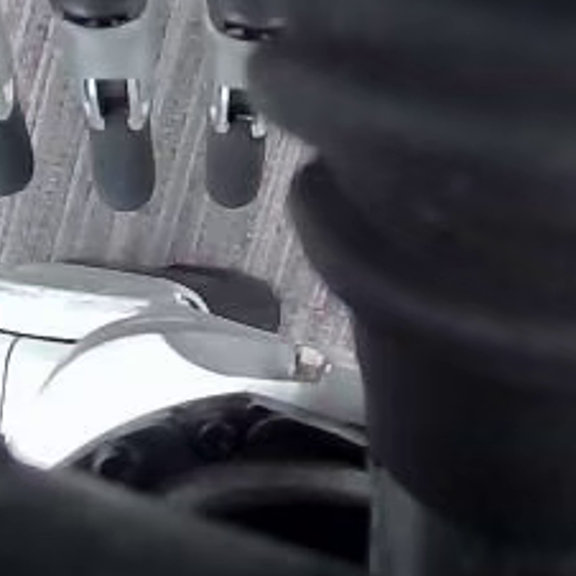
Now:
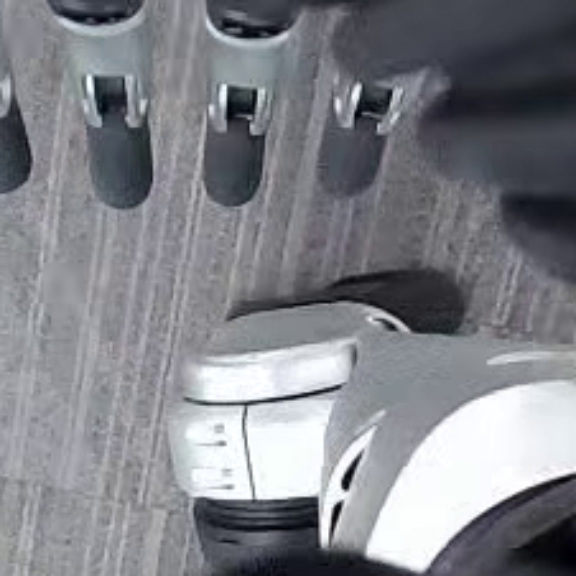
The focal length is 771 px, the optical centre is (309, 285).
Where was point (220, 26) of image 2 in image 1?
on the gripper
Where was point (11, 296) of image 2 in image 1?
out of view
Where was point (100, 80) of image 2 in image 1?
on the gripper
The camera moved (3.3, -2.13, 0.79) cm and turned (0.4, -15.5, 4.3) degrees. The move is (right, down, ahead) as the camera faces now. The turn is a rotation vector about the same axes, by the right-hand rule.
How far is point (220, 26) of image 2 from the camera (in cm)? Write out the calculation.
Match in image 1: it moves with the camera, so can't triangulate
Estimated depth: about 15.5 cm
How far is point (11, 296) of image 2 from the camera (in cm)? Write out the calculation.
Match in image 1: out of view, so can't triangulate
Estimated depth: about 61.7 cm
